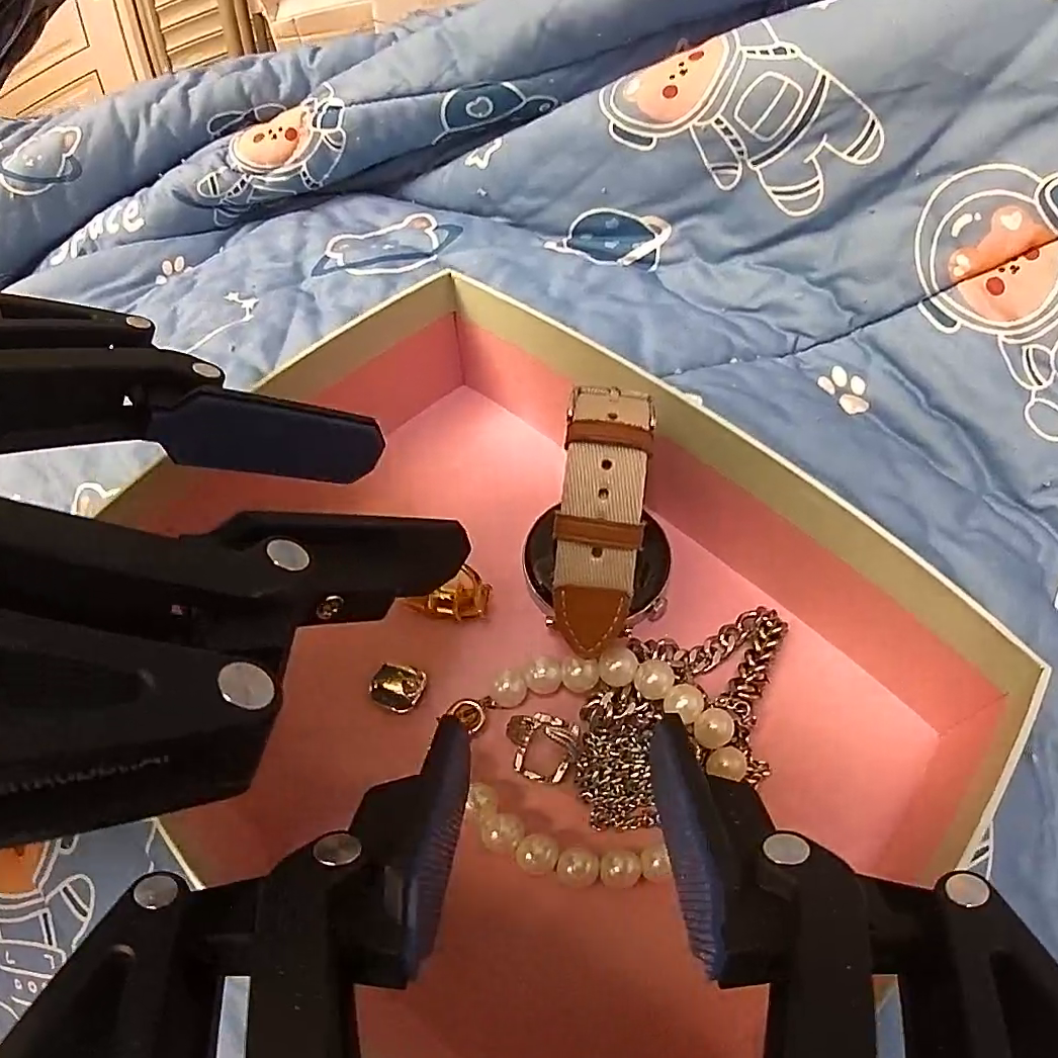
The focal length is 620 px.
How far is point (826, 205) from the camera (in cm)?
18.8
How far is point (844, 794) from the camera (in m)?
0.14
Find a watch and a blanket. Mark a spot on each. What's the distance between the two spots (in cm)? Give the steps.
Watch: at (611, 426), depth ≈ 12.4 cm
Blanket: at (999, 225), depth ≈ 15.3 cm
Offset across the image ≈ 17.3 cm
Depth offset = 15.3 − 12.4 = 2.9 cm
Distance = √(offset across the image² + depth offset²) = √(17.3² + 2.9²) = 17.5 cm
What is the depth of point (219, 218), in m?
0.26
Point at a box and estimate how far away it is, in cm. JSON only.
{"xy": [560, 1042], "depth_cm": 11.3}
